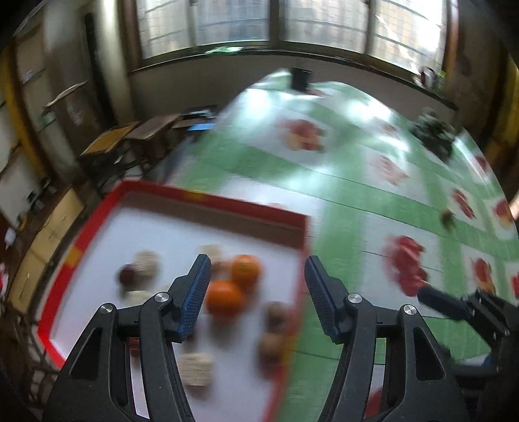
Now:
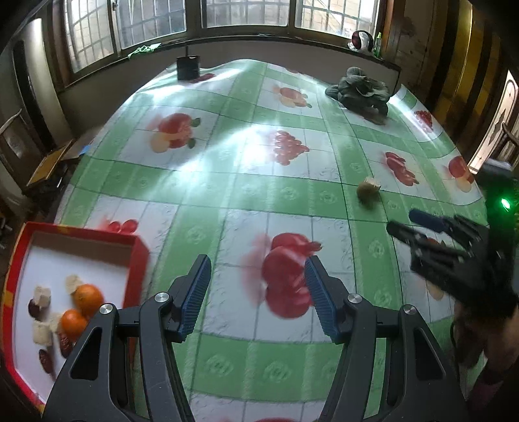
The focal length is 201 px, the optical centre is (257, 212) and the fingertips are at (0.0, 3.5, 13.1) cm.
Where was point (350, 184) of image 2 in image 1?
[436, 209]
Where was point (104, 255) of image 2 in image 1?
[254, 231]
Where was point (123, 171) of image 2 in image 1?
[256, 158]
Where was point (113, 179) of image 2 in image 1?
[244, 162]
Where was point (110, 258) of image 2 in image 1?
[266, 235]
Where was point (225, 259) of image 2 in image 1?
[369, 248]
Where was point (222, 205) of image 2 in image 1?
[357, 207]
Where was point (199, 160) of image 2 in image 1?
[331, 166]
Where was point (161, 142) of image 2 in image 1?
[294, 141]
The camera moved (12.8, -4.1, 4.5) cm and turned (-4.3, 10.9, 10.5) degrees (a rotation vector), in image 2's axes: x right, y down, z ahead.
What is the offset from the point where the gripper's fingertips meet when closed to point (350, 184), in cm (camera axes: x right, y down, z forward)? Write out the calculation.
In image 1: (436, 209)
Lens distortion: too large to triangulate
Estimated depth ≈ 25.7 cm
Right of the camera ≈ 13.0 cm
Down from the camera ≈ -3.9 cm
Offset = (right, down, depth) - fingertips = (13.0, -3.9, 25.7) - (0.0, 3.5, 13.1) = (13.0, -7.4, 12.6) cm
Would closing now pinch that exact spot? no
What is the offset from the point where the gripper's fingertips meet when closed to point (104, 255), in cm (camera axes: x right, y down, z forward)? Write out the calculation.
In image 1: (254, 231)
Lens distortion: too large to triangulate
Estimated depth ≈ 17.6 cm
Right of the camera ≈ -17.4 cm
Down from the camera ≈ 4.9 cm
Offset = (right, down, depth) - fingertips = (-17.4, 4.9, 17.6) - (0.0, 3.5, 13.1) = (-17.4, 1.4, 4.5) cm
Would closing now pinch that exact spot? no
